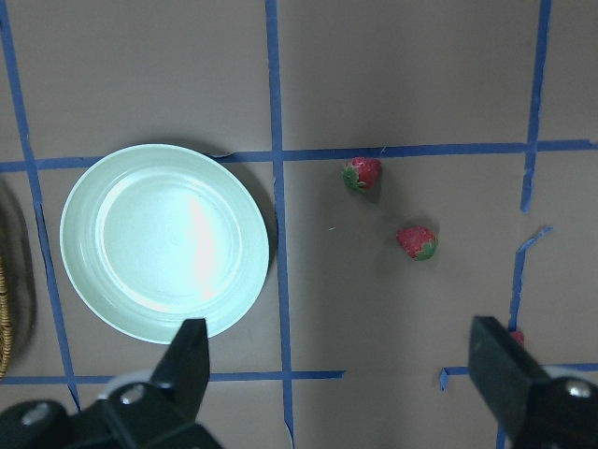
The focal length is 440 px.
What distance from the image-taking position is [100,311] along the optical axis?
43.0 cm

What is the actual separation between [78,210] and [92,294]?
8.4 cm

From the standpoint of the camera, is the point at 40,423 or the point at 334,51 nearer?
the point at 40,423

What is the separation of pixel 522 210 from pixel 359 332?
0.20 meters

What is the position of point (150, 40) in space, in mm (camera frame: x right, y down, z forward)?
(-138, -161, 387)

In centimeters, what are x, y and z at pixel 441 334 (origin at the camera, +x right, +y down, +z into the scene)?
(14.0, 11.6, 45.4)

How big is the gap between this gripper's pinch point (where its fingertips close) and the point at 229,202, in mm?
274

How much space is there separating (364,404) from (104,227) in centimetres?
32.8

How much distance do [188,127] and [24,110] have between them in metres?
0.15

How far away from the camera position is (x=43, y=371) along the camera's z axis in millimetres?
473

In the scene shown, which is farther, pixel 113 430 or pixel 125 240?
pixel 125 240

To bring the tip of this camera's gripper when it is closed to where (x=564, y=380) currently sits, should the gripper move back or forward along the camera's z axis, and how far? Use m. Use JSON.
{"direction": "back", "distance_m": 0.055}

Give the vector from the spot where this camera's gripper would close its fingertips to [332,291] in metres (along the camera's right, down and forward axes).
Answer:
(0.015, 0.031, 0.285)

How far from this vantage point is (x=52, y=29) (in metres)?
0.39

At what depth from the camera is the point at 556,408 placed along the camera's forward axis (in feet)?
0.31

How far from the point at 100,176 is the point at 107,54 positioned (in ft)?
0.36

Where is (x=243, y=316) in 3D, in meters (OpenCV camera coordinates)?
(-0.065, 0.097, 0.452)

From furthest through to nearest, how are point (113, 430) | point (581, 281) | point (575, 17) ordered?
point (581, 281) > point (575, 17) > point (113, 430)

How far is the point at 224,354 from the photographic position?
0.46 metres

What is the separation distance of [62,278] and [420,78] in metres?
0.40

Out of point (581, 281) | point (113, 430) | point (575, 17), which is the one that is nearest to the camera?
point (113, 430)

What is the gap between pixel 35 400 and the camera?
48.2 centimetres

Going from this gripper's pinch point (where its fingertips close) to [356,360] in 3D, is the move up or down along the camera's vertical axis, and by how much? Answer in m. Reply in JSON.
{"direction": "down", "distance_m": 0.107}

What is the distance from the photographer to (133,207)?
420 mm

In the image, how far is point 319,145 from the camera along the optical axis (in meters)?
0.41

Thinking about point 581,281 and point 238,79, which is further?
point 581,281

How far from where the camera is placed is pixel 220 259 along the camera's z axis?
43.2 cm
